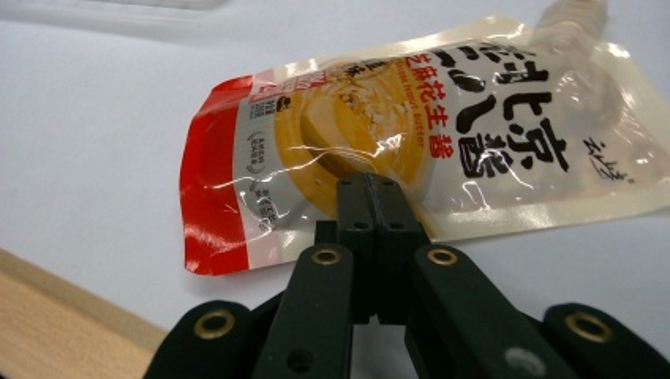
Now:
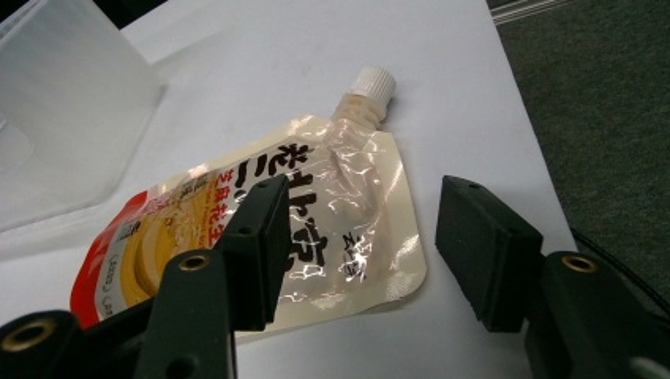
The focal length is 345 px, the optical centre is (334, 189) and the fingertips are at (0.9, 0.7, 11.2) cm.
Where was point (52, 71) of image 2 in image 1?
out of view
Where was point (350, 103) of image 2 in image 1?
[574, 7]
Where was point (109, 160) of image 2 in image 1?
out of view
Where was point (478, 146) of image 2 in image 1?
out of view
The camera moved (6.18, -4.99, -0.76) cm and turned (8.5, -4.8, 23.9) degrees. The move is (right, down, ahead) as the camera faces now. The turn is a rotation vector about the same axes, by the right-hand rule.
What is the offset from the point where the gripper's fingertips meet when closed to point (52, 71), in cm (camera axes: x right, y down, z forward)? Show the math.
In image 1: out of view, so can't triangulate
Depth by eye: about 20.7 cm
Right of the camera: about -17.1 cm
Down from the camera: about -7.1 cm
From the fingertips = (right, down, depth) - fingertips = (-17.1, -7.1, 20.7) - (0.9, 0.7, 11.2) = (-18.0, -7.8, 9.5) cm
Between the fingers? no
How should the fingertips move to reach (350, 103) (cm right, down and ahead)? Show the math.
In image 1: (574, 7)
Lens distortion: small
Without the rotation = (574, 7) rotated by (-8.5, 4.8, -23.9) degrees = (513, -23)
Disparity in x = 513 - 350 = 163 px
Pixels from centre = 513 - 334 = 179 px
Depth = (focal length * move right - pixels from centre * move ahead) / disparity = (345 * 6.18 - 179 * (-0.76)) / 163 = (2132.1 - (-136.04)) / 163 = 2268.14 / 163 = 13.9 cm
Right of the camera = (x - centre x) * depth / focal length = (350 - 334) * 13.9 / 345 = 0.6 cm
Down from the camera = (y - centre y) * depth / focal length = (103 - 189) * 13.9 / 345 = -3.5 cm
From the fingertips = (right, down, depth) - fingertips = (0.6, -3.5, 13.9) - (0.9, 0.7, 11.2) = (-0.3, -4.2, 2.7) cm
Between the fingers? no
